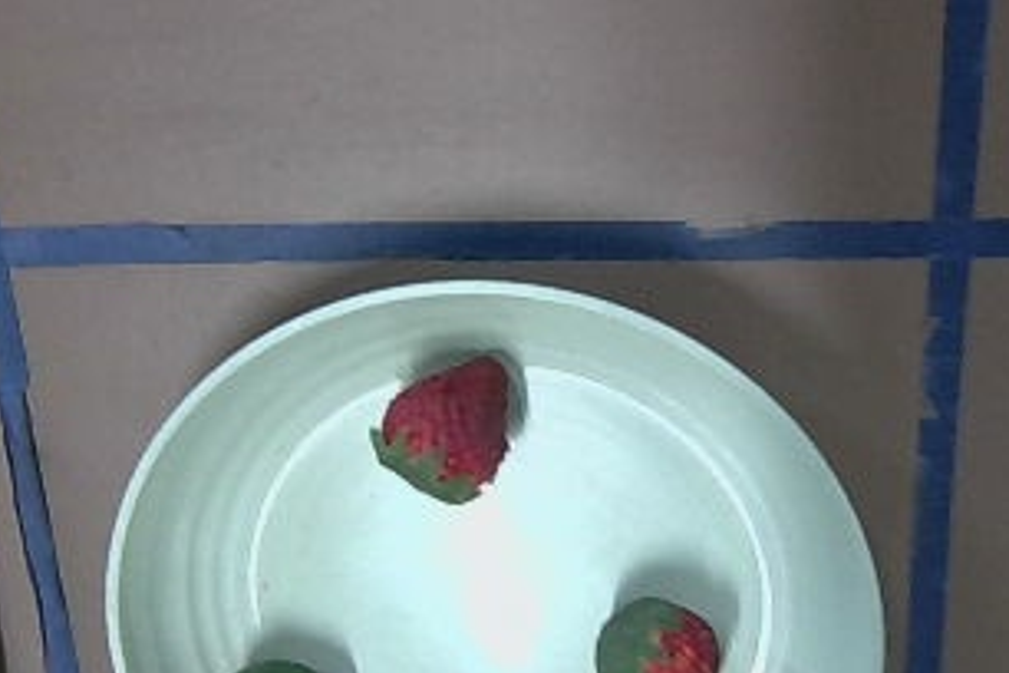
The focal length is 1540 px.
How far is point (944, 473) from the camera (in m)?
0.39
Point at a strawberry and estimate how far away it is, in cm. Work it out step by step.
Pixel: (654, 651)
Edge pixels: (598, 661), (717, 661)
Apparent span = 717 − 598 = 119 px
Actual span ≈ 3.0 cm
Depth = focal length × actual span / apparent span = 1540 × 3.0 / 119 = 38.8 cm
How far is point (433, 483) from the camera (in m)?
0.36
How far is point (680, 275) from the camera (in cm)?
37.3
